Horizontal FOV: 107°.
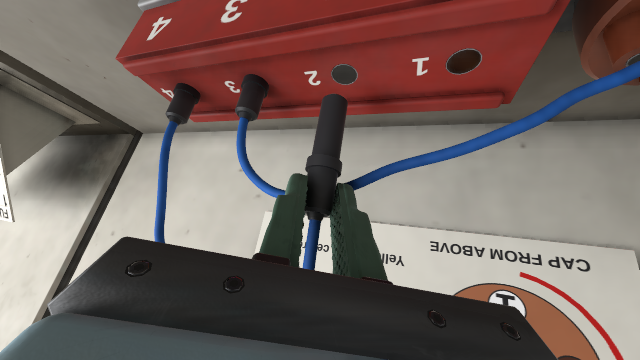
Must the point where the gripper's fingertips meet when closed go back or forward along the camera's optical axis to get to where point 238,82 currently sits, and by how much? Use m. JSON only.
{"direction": "forward", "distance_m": 0.063}

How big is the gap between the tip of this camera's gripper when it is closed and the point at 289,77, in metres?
0.106

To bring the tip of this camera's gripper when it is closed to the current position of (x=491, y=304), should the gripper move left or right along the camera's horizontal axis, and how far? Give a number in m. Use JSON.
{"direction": "right", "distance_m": 0.050}

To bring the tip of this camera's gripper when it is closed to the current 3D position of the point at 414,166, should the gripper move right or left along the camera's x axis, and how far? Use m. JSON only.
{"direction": "right", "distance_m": 0.058}

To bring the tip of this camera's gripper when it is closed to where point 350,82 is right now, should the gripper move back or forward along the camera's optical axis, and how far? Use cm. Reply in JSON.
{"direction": "forward", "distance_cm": 3.9}

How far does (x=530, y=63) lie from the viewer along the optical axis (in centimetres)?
15.1

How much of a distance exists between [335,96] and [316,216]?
81 mm

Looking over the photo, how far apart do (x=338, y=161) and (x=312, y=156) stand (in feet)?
0.053

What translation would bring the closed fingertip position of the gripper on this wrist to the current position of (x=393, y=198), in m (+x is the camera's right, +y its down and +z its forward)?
(0.111, 0.020, 0.209)

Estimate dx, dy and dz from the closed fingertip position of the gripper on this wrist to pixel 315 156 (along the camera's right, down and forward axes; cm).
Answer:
(-0.2, -2.2, -0.7)

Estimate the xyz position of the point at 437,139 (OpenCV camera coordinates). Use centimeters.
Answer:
(18.3, -6.3, 37.6)

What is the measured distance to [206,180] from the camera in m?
0.492

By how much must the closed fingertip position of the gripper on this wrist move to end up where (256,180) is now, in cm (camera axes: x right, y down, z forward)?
(-4.6, -0.7, 2.5)

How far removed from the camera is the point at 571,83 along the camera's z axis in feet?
0.907

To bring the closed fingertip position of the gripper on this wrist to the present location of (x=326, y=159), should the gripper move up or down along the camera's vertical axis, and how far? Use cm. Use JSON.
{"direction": "up", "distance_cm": 2.0}

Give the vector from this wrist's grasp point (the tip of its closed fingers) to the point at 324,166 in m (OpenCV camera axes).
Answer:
(0.003, -0.016, -0.009)

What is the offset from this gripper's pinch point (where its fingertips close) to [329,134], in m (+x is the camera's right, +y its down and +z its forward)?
(0.007, -0.036, -0.001)

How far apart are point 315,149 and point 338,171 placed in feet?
0.066

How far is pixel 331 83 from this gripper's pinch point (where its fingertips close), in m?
0.097

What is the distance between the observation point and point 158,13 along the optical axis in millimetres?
223
